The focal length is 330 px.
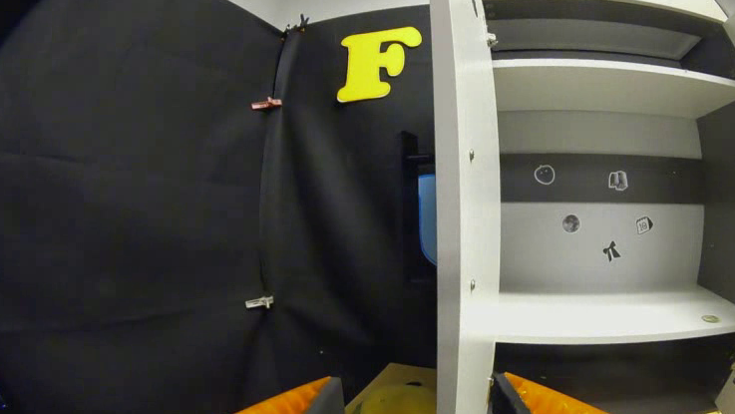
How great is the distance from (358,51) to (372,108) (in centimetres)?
27.2

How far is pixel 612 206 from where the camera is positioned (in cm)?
54.2

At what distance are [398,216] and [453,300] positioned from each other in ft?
2.518

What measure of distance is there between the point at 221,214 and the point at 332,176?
364mm

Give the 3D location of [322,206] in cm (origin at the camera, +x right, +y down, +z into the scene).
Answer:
(-14.2, -0.5, 99.7)

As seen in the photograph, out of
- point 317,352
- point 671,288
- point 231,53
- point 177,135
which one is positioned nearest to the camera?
point 671,288

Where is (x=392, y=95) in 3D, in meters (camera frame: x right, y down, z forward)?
(0.068, -0.402, 0.953)

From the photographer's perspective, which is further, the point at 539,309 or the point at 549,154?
the point at 549,154

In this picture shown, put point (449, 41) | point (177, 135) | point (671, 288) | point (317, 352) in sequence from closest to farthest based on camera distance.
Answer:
point (449, 41), point (671, 288), point (177, 135), point (317, 352)

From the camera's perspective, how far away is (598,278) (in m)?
0.554

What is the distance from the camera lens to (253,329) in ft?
2.958

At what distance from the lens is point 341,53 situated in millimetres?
1019

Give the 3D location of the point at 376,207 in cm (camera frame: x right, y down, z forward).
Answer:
(2.6, 0.0, 95.9)

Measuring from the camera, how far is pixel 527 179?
63.2 centimetres

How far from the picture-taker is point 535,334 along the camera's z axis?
1.218 feet

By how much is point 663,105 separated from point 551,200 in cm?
36.3

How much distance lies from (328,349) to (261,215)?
1.825 feet

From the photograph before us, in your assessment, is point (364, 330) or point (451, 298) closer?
point (451, 298)

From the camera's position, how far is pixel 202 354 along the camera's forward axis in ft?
2.339

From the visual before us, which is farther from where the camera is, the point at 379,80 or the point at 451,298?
the point at 379,80

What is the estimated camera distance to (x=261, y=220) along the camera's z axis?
3.258ft

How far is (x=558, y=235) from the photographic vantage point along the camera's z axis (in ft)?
1.973

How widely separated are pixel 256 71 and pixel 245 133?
261 millimetres
